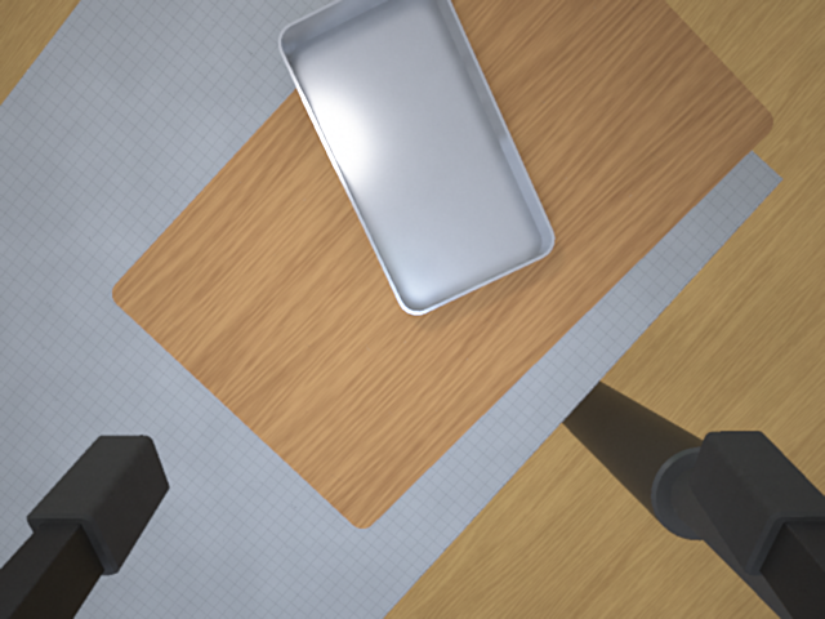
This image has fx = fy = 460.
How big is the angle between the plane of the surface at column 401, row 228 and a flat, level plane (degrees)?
0

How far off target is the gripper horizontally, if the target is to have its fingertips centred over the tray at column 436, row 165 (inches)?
5.7

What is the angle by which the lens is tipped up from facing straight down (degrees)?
4

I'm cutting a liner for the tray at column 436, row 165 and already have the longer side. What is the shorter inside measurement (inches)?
5.5

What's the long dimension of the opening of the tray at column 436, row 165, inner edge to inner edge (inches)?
10.3

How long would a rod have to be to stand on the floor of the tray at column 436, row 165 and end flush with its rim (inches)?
1.2

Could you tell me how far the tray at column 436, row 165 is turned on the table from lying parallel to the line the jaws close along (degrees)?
66

